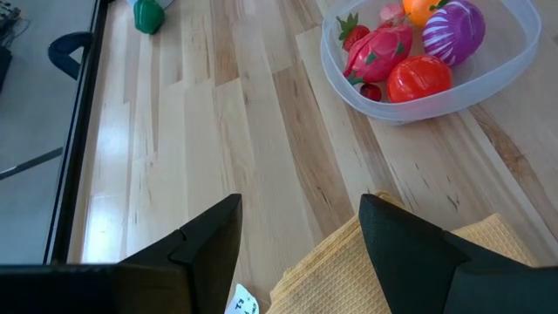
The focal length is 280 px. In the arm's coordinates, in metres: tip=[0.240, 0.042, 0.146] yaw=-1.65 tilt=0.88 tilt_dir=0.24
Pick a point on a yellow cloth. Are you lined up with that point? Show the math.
Yellow cloth: pixel (345, 275)
Going straight down, the gripper lands at: (353, 254)
Error right in the picture ~ -0.008 m
Error up in the picture ~ -0.014 m
Picture right, in the arm's axes = (cos(yaw), sin(yaw)) = (cos(-1.65), sin(-1.65)) = (-0.079, -0.997)
Picture up, in the arm's axes = (-sin(yaw), cos(yaw)) = (0.997, -0.079)
Move = error right * picture right + error up * picture up = -0.008 * (-0.079, -0.997) + (-0.014) * (0.997, -0.079) = (-0.013, 0.009) m
New position = tip + move = (0.240, 0.042) + (-0.013, 0.009) = (0.227, 0.051) m
Length of the move = sqrt((-0.013)**2 + 0.009**2) = 0.016 m
Lined up (within 0.02 m)? 0.016 < 0.02, so yes
